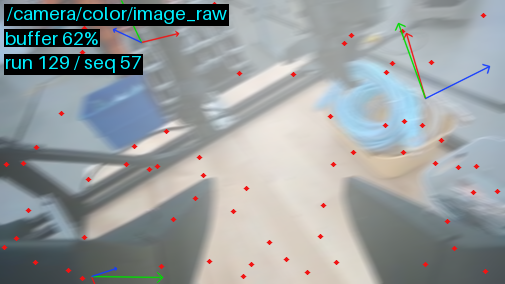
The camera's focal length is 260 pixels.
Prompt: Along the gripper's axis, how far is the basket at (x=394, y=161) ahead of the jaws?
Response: 28.1 centimetres.

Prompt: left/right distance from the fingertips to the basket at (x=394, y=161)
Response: Right by 21.8 centimetres.

